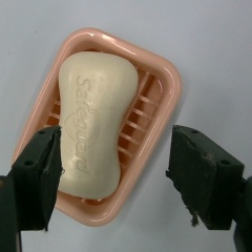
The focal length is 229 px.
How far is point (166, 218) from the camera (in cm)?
17.5
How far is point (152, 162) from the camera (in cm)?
17.6
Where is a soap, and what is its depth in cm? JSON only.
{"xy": [96, 123], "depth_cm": 13.8}
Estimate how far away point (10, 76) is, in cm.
19.6
